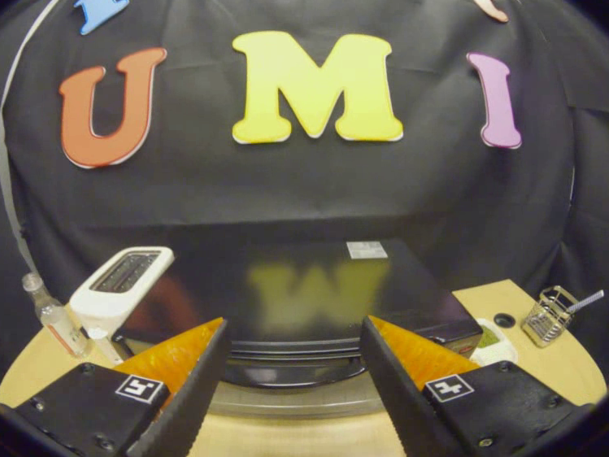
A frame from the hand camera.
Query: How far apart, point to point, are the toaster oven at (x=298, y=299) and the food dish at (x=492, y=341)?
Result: 39.8 cm
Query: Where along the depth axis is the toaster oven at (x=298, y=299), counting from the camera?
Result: 24.3 cm
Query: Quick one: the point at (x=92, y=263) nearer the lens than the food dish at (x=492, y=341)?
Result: No
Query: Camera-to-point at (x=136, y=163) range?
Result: 44.9 cm
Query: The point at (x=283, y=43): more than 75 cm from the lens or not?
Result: No
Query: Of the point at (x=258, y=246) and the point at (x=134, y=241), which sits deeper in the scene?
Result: The point at (x=134, y=241)
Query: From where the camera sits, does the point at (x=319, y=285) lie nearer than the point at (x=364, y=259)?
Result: Yes
